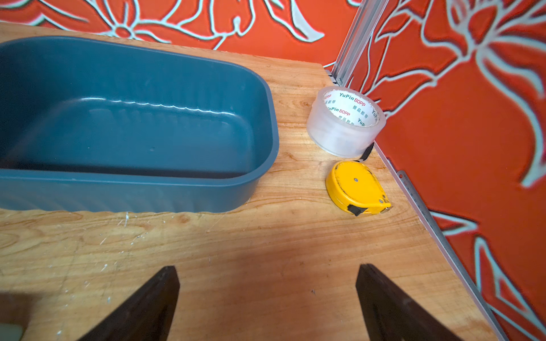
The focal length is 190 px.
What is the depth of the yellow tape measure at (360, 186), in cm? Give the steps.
Actual span ≈ 5.9 cm
Edge pixels: (333, 202), (376, 177)
Apparent span = √((376 - 333)² + (202 - 177)²) = 50 px
Distance = focal length × actual span / apparent span = 190 × 5.9 / 50 = 22.4 cm
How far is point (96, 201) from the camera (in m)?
0.136
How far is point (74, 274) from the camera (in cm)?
13.6
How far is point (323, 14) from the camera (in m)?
0.390
